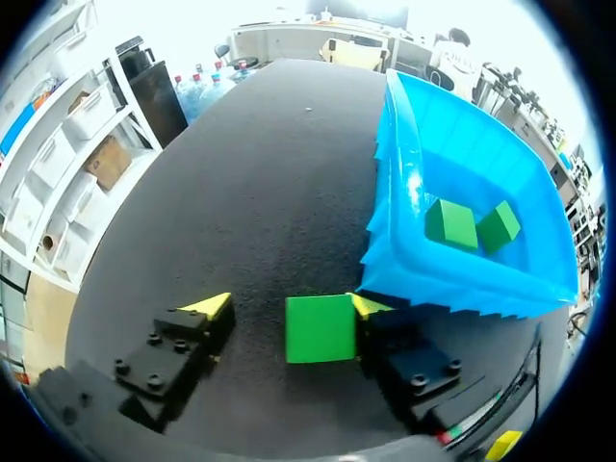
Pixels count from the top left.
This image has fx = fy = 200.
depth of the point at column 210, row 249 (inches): 4.9
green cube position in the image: column 320, row 328
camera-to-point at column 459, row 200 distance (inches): 5.3
